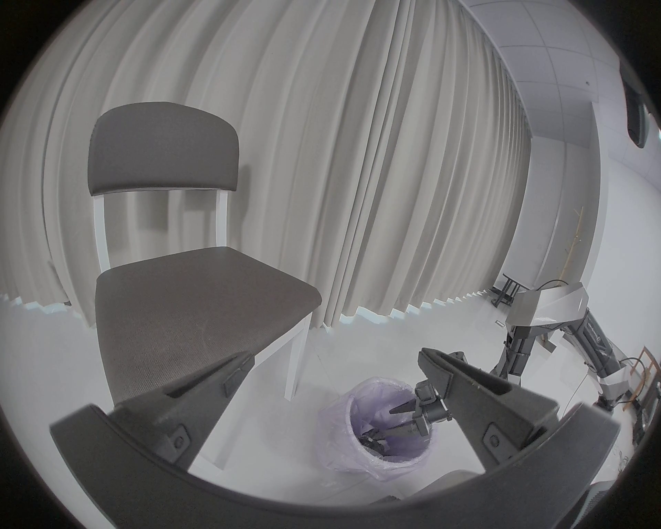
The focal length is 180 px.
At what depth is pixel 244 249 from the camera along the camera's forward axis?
622 millimetres

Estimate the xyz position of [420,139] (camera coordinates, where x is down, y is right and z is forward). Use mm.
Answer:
(-648, 472, 736)

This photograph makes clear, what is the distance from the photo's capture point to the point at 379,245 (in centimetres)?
90.9

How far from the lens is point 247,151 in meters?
0.518

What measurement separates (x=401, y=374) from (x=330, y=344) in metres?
0.364

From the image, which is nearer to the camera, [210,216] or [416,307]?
[210,216]

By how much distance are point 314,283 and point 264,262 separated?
0.859ft

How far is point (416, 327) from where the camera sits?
109.9 cm

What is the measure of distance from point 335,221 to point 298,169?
249 millimetres

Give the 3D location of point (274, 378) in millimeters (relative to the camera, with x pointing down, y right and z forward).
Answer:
(413, -202, 576)

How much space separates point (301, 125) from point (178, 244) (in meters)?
0.614

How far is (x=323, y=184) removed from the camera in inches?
23.98

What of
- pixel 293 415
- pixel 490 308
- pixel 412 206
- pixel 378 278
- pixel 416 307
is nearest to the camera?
pixel 293 415

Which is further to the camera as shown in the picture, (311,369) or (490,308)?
(490,308)

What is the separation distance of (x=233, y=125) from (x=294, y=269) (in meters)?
0.587

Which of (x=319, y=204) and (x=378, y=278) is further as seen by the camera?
(x=378, y=278)

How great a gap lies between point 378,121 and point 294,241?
0.587 metres

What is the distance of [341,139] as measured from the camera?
617 millimetres

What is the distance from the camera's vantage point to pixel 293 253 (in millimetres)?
716

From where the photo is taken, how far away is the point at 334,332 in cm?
90.1

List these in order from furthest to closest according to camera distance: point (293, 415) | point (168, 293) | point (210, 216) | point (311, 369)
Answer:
point (311, 369) → point (210, 216) → point (293, 415) → point (168, 293)

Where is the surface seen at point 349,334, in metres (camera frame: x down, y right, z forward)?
(0.362, 0.111, 0.914)

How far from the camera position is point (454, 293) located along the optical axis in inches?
61.45
